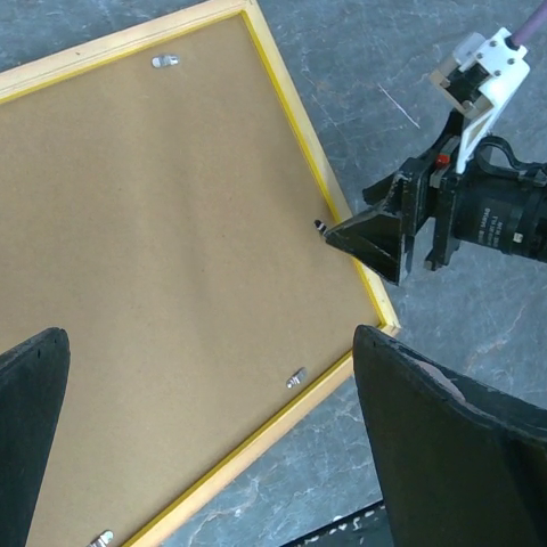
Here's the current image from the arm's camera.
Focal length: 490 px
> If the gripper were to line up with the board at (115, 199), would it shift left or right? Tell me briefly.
In the photo, the board at (115, 199) is found to the left of the gripper.
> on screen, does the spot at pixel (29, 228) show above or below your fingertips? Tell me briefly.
In the picture, the spot at pixel (29, 228) is above the fingertips.
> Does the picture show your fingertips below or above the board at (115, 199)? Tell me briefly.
The fingertips appear below the board at (115, 199) in the picture.
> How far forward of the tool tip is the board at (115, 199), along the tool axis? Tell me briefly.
The approach depth from the fingertips to the board at (115, 199) is about 7.5 inches.
